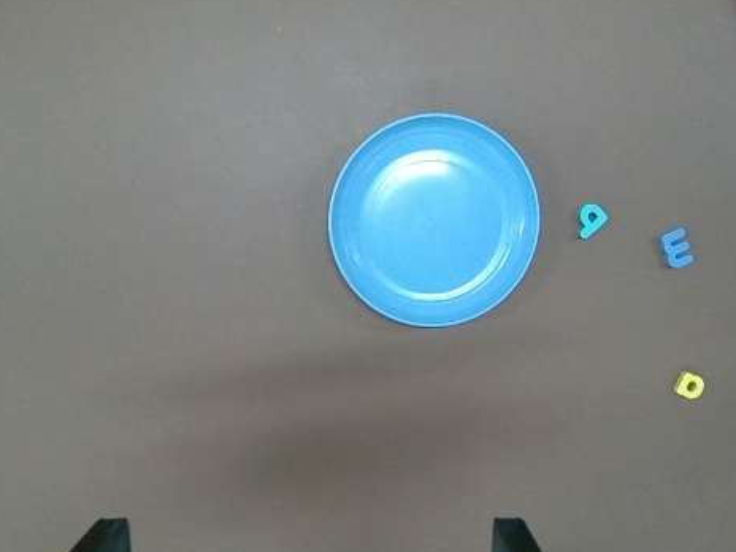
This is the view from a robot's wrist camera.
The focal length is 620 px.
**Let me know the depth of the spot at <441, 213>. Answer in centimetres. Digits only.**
59.1

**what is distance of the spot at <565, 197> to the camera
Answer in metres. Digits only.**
0.602

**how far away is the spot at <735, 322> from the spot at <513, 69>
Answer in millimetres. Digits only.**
338

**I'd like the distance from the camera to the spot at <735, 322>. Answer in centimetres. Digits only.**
62.3

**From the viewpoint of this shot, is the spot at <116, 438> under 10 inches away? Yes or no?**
No

